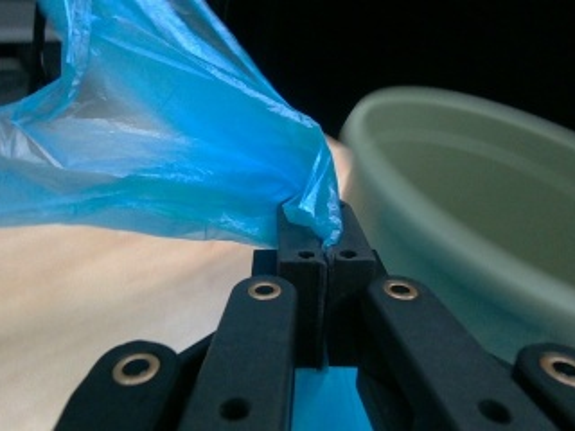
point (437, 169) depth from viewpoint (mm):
298
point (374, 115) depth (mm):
255
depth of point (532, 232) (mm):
293
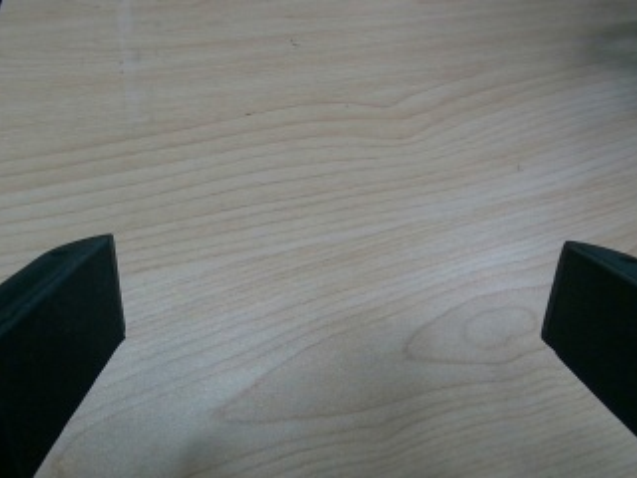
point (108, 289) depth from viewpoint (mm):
85
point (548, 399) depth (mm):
123
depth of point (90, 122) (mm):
197
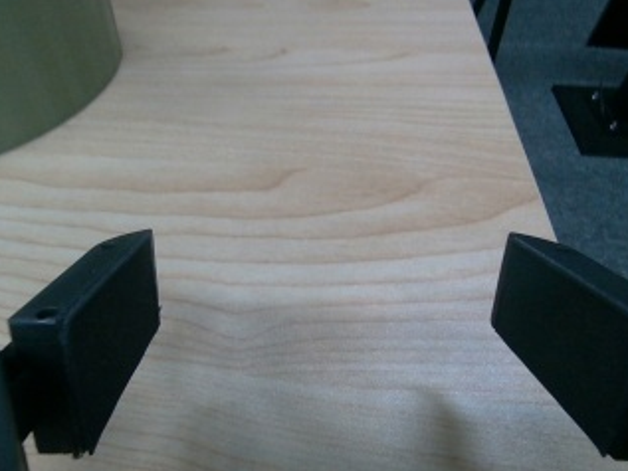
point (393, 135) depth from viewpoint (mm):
186
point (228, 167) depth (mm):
172
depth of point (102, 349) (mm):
70
